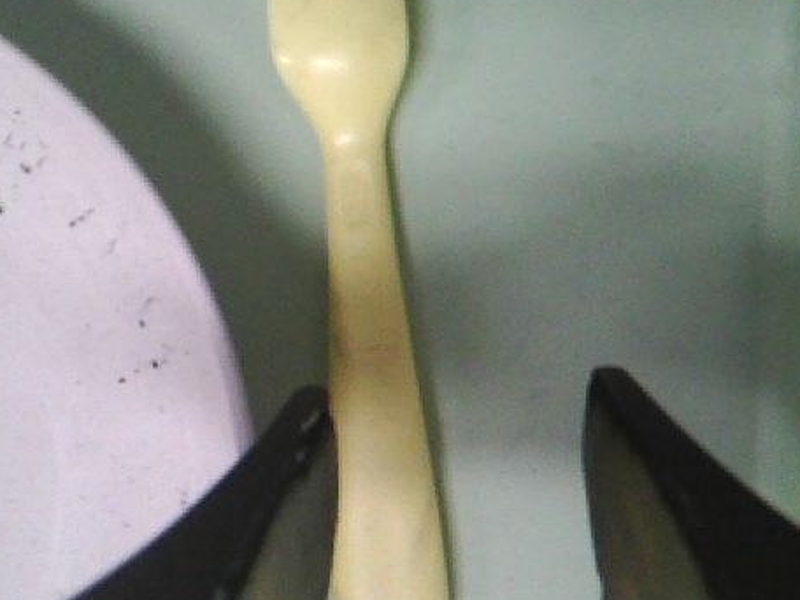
The lateral shift required before the jaws line up with the plate at pixel (69, 407) is 7.5 cm to the left.
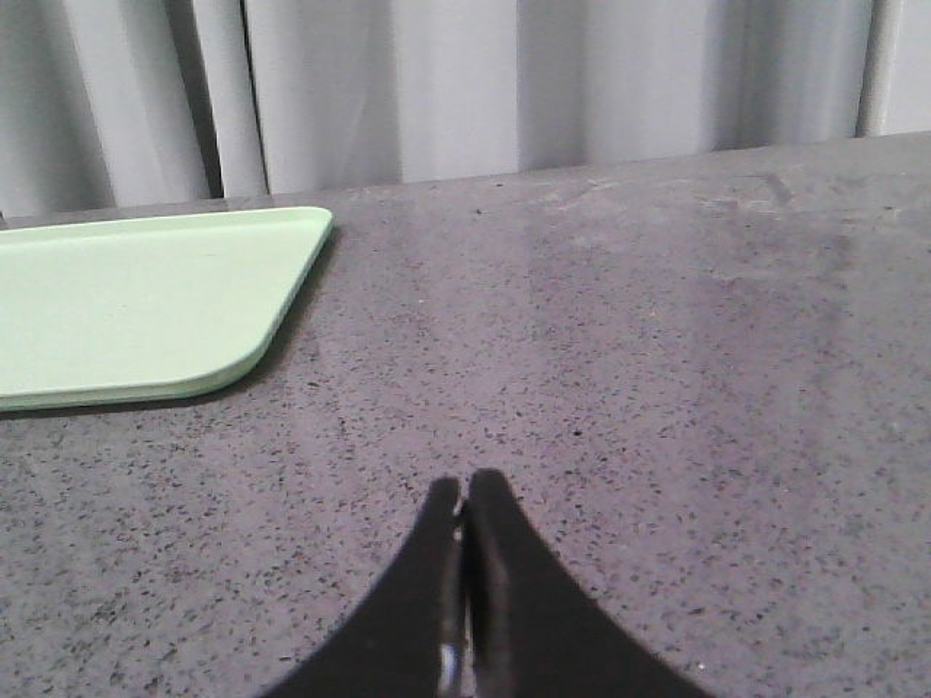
The lateral shift required before the jaws line up with the tray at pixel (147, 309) is 18.7 cm to the left.
